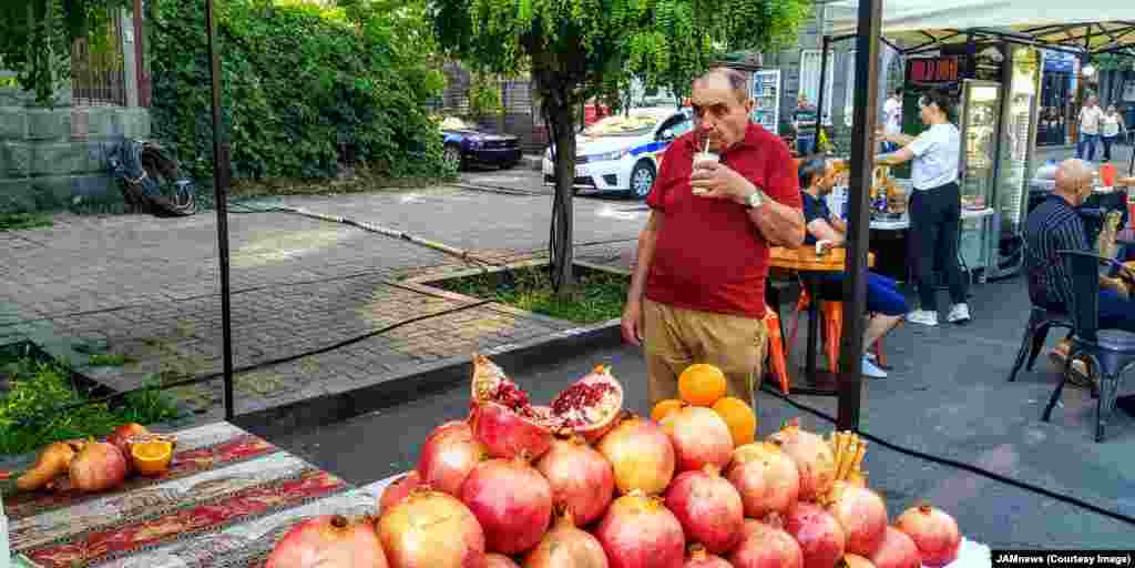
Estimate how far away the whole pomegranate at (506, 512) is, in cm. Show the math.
Edges: (506, 459), (506, 554)
Actual size ≈ 19.2 cm
Size in the image = 554 − 459 = 95 px
Focal length ≈ 920 px
Distance from the camera = focal length × actual size ÷ size in the image = 920 × 19.2 ÷ 95 = 185.9 cm
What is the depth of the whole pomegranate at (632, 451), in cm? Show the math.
Edges: (598, 446), (673, 447)
Actual size ≈ 17.4 cm
Size in the image = √((673 − 598)² + (447 − 446)²) = 75 px
Distance from the camera = focal length × actual size ÷ size in the image = 920 × 17.4 ÷ 75 = 213.4 cm
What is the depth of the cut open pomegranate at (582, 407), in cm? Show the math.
Edges: (596, 365), (596, 439)
Actual size ≈ 18.2 cm
Size in the image = 439 − 365 = 74 px
Distance from the camera = focal length × actual size ÷ size in the image = 920 × 18.2 ÷ 74 = 226.3 cm
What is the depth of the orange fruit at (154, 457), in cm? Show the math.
Edges: (130, 455), (173, 455)
Actual size ≈ 12.7 cm
Size in the image = 173 − 130 = 43 px
Distance from the camera = focal length × actual size ÷ size in the image = 920 × 12.7 ÷ 43 = 271.7 cm
